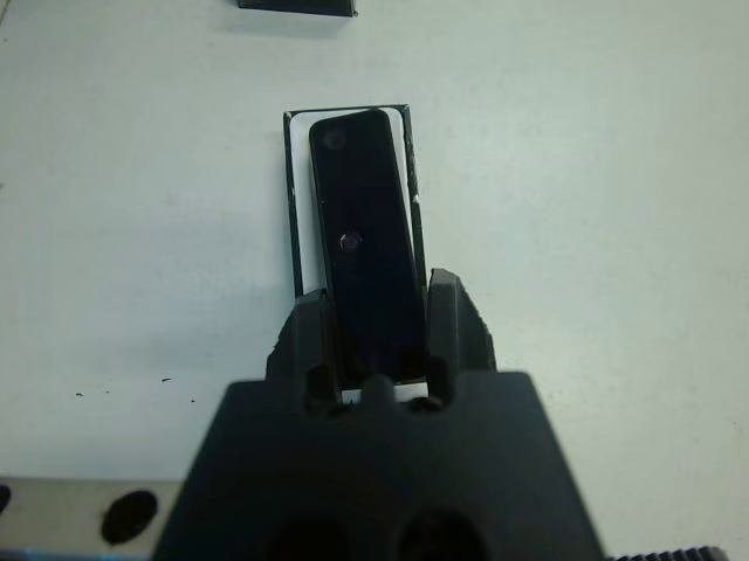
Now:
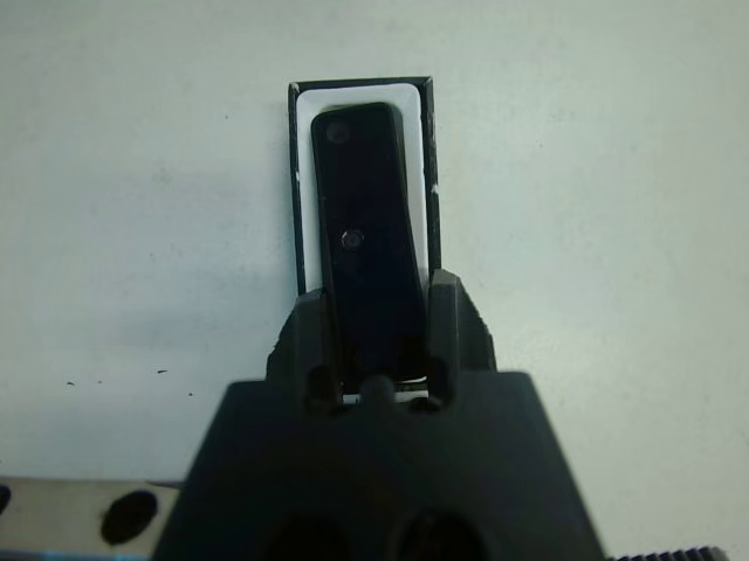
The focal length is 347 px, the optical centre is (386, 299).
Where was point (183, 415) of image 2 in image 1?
[186, 423]
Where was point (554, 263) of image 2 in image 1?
[533, 266]
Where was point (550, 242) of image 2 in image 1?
[528, 247]
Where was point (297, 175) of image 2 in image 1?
[293, 191]
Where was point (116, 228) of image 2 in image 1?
[126, 248]
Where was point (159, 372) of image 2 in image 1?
[163, 380]
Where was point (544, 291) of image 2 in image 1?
[526, 292]
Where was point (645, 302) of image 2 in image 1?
[624, 299]
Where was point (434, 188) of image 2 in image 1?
[416, 198]
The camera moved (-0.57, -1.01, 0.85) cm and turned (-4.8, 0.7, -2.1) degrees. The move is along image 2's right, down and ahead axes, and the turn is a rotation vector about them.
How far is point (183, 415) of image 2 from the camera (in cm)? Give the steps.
Same point in image 1: (186, 423)
Lens distortion: small
Without the rotation = (186, 423) rotated by (4.8, -0.7, 2.1) degrees = (182, 385)
Shift in y = 385 - 415 = -30 px
Pixels from centre = 385 - 299 = 86 px
Depth = (focal length · move down - pixels from centre · move ahead) / shift = (347 · (-1.01) - 86 · 0.85) / (-30) = (-350.47 - 73.1) / (-30) = -423.57 / (-30) = 14.1 cm
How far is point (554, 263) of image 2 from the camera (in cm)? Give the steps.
Same point in image 1: (533, 266)
Lens distortion: small
Without the rotation = (533, 266) rotated by (4.8, -0.7, 2.1) degrees = (531, 242)
Shift in x = 531 - 554 = -23 px
Pixels from centre = 531 - 386 = 145 px
Depth = (focal length · move right - pixels from centre · move ahead) / shift = (347 · (-0.57) - 145 · 0.85) / (-23) = (-197.79 - 123.25) / (-23) = -321.04 / (-23) = 14.0 cm
